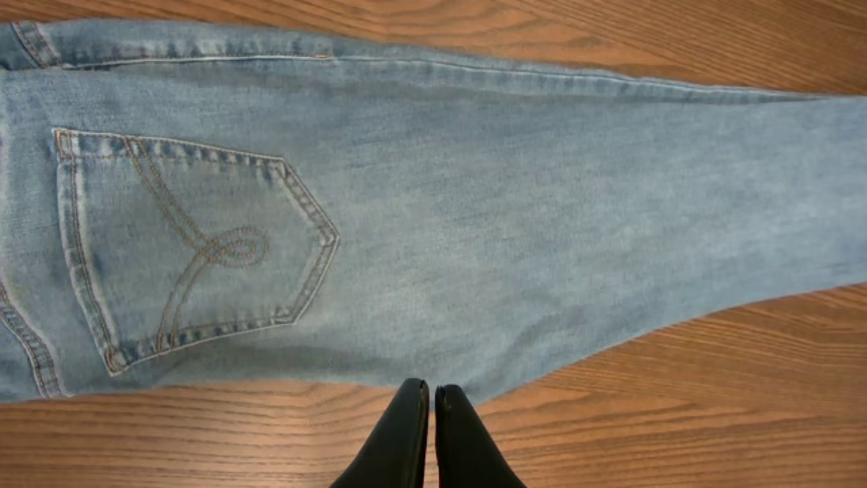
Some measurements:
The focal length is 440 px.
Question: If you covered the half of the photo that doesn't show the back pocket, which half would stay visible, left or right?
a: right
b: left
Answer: b

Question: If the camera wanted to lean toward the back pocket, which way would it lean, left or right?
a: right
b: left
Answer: b

